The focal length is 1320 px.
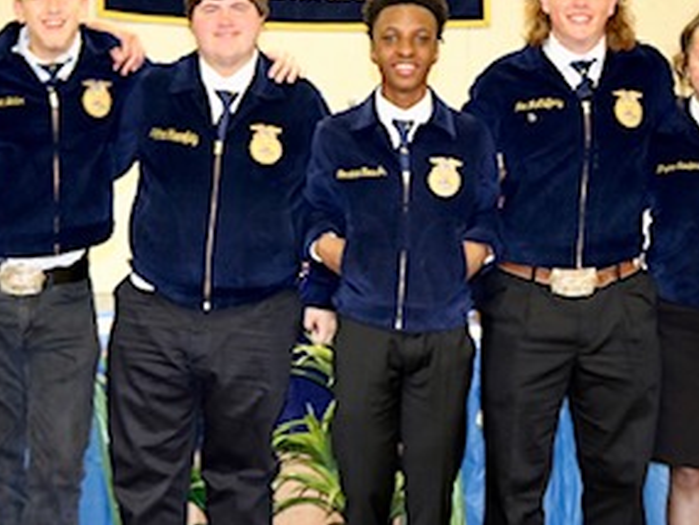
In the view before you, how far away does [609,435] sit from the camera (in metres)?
2.85

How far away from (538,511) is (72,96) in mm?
1363

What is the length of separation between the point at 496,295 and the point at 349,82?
9.05ft

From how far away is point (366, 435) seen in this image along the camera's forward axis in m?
2.81

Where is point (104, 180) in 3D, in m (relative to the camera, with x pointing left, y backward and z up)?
(0.55, -2.92, 0.18)

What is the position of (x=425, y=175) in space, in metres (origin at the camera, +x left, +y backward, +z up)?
(-0.16, -2.76, 0.18)

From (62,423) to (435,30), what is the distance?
1184 mm

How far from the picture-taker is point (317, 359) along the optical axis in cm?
329

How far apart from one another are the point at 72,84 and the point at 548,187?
1.05 m

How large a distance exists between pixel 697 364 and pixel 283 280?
0.91m

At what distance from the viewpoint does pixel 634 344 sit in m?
2.82

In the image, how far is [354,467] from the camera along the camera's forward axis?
9.29 ft

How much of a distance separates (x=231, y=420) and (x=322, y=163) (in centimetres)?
60

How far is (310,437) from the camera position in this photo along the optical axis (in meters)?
3.26

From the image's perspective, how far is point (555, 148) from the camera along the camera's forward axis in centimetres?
281

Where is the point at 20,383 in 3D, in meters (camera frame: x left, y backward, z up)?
(0.73, -2.92, -0.27)

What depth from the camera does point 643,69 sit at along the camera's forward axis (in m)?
2.87

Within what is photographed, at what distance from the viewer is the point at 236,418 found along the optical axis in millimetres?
2889
